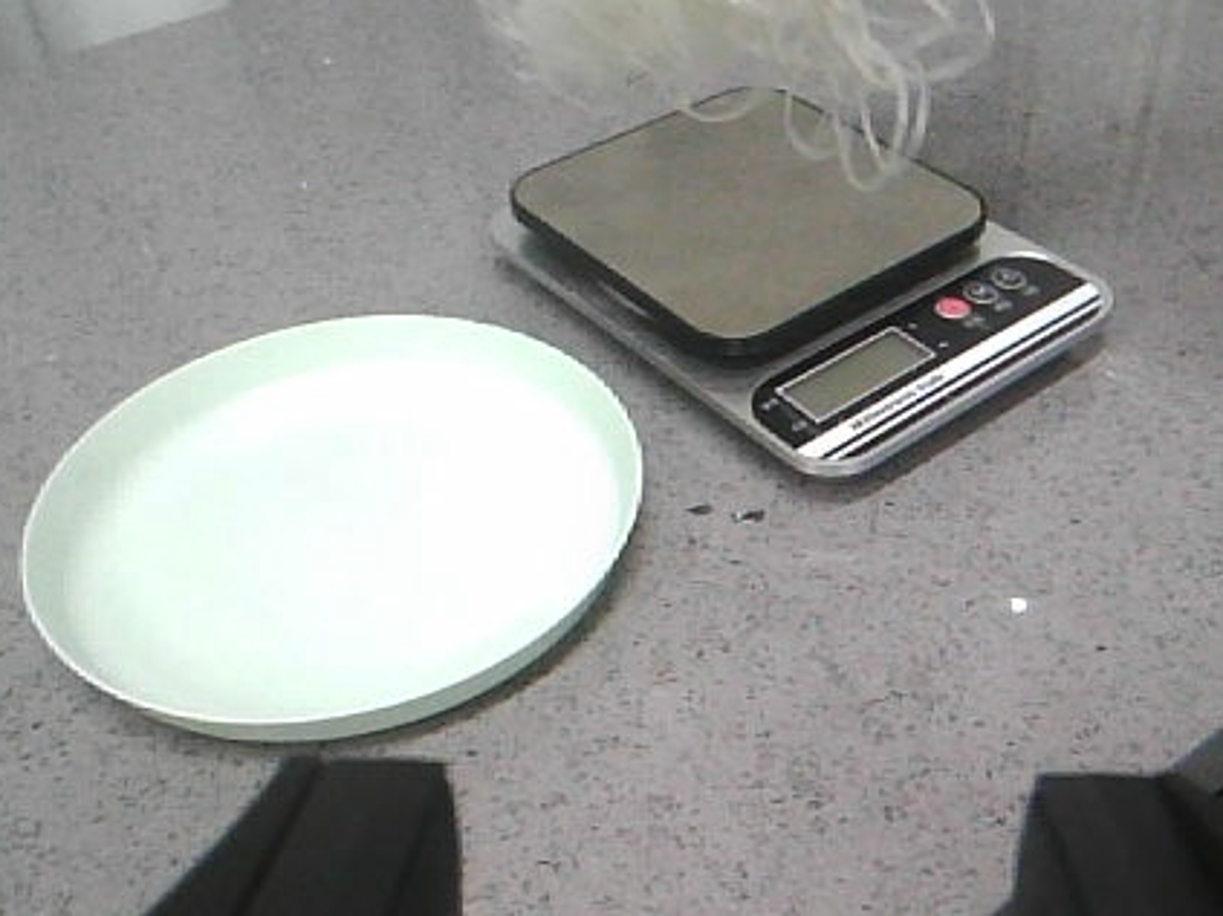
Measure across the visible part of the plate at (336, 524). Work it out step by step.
Physical size ≈ 17.8 cm
Edge pixels: (27, 606), (636, 453)
Apparent size = √((636 − 27)² + (606 − 453)²) = 628 px
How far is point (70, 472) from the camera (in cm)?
44.3
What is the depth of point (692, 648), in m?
0.410
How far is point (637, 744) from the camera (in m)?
0.384
